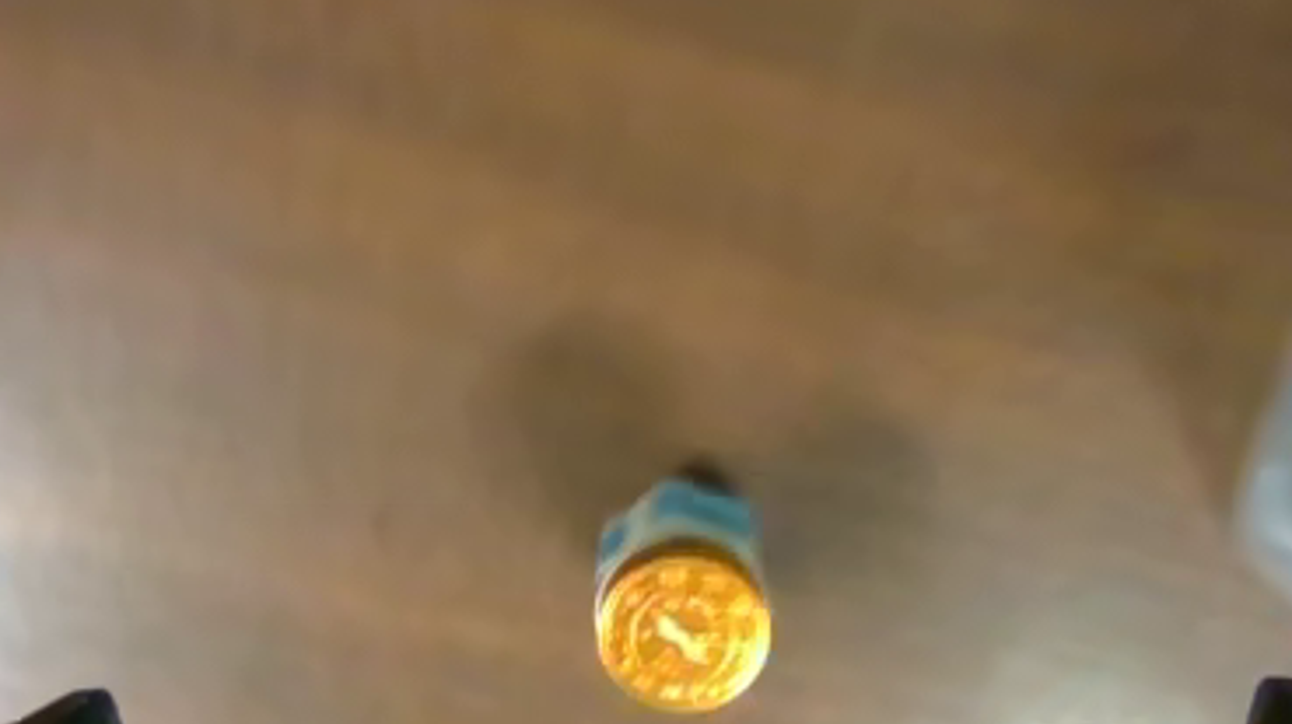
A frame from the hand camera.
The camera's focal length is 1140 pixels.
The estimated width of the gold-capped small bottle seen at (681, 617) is 3.6 cm.
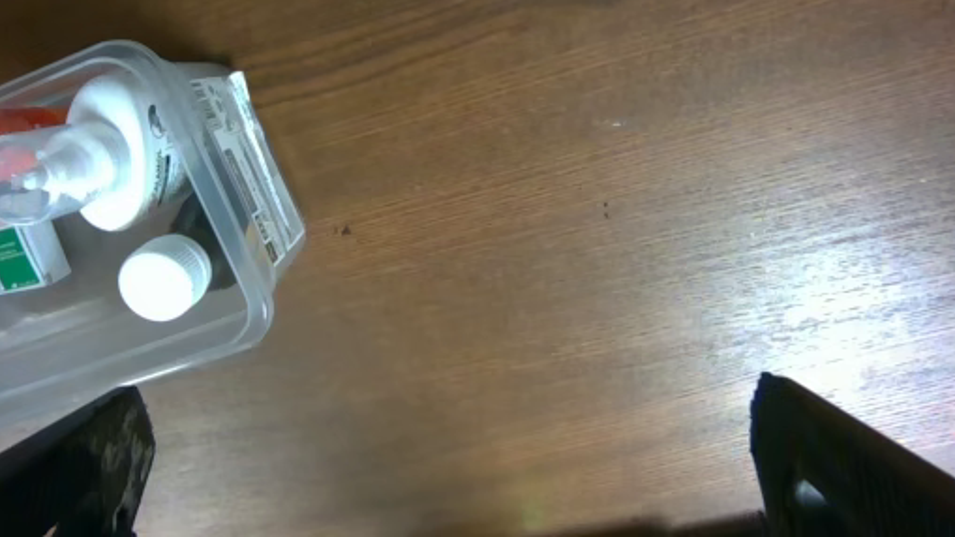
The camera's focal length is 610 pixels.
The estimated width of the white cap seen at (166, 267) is 3.5 cm.
